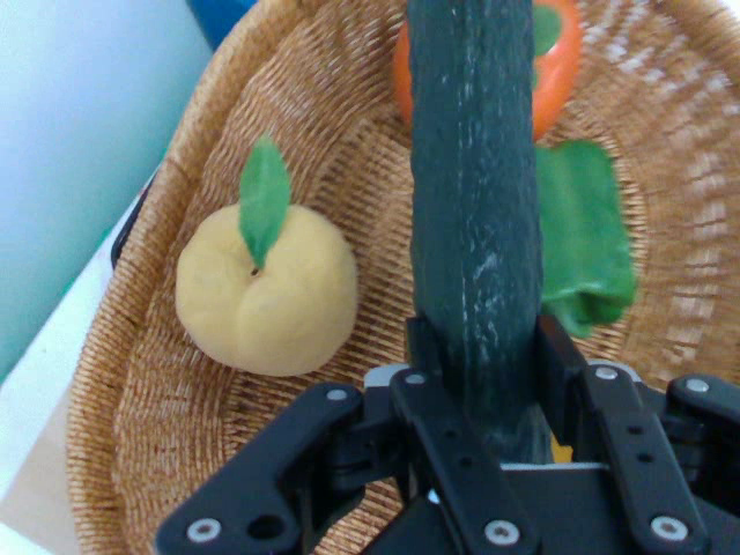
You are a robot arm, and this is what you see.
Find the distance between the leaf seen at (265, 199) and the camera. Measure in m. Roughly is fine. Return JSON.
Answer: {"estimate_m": 0.29}
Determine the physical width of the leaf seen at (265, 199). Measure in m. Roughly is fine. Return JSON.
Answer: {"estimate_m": 0.02}
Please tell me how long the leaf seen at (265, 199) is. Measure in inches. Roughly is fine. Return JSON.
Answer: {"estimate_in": 2}
